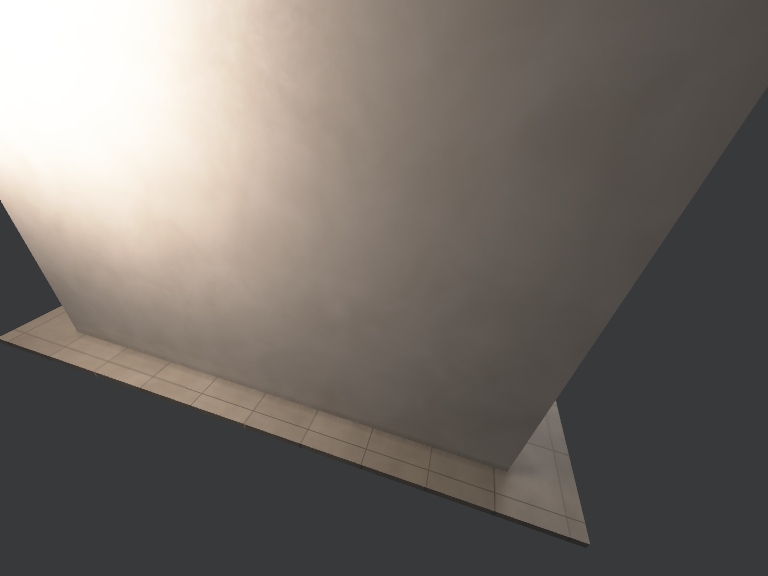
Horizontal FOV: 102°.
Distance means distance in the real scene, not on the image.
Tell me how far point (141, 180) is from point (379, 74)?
1281 millimetres

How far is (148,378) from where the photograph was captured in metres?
2.181

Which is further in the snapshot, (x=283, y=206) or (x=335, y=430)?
(x=335, y=430)

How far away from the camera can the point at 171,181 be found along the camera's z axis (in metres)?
1.460

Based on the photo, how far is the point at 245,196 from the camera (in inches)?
54.88

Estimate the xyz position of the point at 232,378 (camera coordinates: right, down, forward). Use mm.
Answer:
(-1087, 649, 2207)

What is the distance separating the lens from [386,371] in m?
1.743

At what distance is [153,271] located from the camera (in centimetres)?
183.1

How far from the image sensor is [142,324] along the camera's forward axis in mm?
2156

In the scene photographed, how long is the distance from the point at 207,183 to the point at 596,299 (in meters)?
1.740

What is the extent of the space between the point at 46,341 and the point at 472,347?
122.97 inches

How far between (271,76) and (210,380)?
2005mm

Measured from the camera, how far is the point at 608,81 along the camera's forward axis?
2.878 feet

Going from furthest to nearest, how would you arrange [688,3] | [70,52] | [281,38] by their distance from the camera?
1. [70,52]
2. [281,38]
3. [688,3]

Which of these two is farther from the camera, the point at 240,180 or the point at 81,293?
the point at 81,293

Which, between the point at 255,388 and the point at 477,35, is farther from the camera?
the point at 255,388

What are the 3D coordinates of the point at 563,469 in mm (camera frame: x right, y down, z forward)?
(1153, 1166, 1976)

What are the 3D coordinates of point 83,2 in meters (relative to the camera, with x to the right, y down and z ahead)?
(-1.120, -1.064, 1.146)

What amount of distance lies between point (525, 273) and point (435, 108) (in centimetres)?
70.1

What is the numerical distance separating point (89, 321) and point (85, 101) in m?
1.708

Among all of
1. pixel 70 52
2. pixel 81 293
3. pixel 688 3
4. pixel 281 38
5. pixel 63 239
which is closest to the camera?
pixel 688 3

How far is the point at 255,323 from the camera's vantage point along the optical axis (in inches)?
72.02

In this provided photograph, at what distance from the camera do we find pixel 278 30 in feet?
3.370
